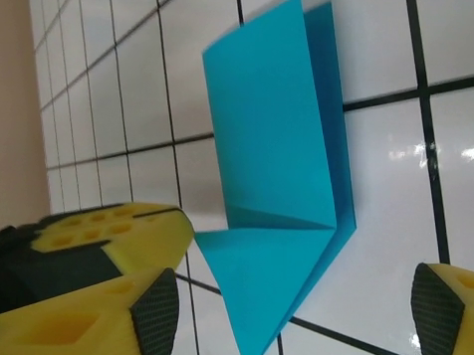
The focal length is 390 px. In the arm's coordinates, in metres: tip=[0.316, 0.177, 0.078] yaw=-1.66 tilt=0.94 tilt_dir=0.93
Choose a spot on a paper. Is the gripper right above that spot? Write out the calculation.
Paper: pixel (272, 75)
Going straight down, the gripper lands at: (438, 234)
Offset right in the picture ≈ -0.073 m
Offset up in the picture ≈ 0.063 m
Picture right, in the arm's axes = (cos(yaw), sin(yaw)) = (cos(-1.66), sin(-1.66)) = (-0.089, -0.996)
Picture up, in the arm's axes = (-sin(yaw), cos(yaw)) = (0.996, -0.089)
Move = offset right × picture right + offset up × picture up = -0.073 × (-0.089, -0.996) + 0.063 × (0.996, -0.089) = (0.069, 0.067) m
Target = tip + move = (0.316, 0.177) + (0.069, 0.067) = (0.385, 0.244) m
Distance to move = √(0.069² + 0.067²) = 0.096 m
Lined up (within 0.02 m)? 0.096 ≥ 0.02, so no
